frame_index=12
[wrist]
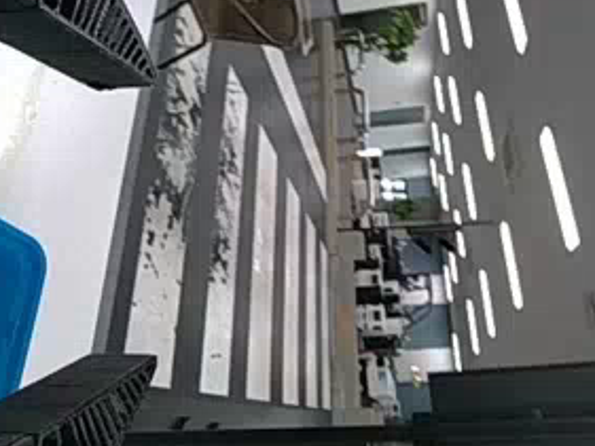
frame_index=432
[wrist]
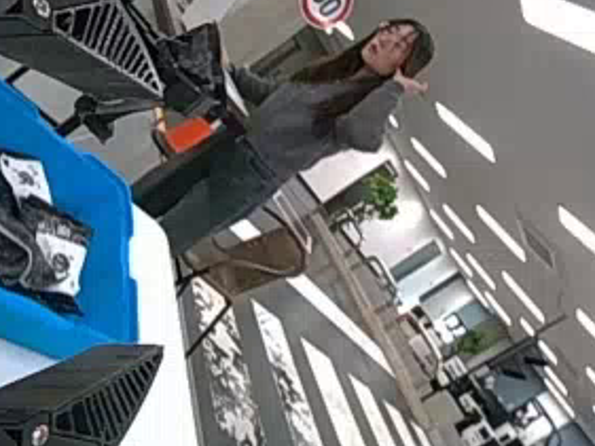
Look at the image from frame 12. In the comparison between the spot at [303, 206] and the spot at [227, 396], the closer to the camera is the spot at [227, 396].
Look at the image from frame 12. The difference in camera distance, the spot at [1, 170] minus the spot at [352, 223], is -6.86 m.
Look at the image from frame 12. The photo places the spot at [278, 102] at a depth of 4.64 m.
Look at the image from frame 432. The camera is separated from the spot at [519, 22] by 3.14 m.
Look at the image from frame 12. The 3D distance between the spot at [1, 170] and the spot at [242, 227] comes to 2.87 m.
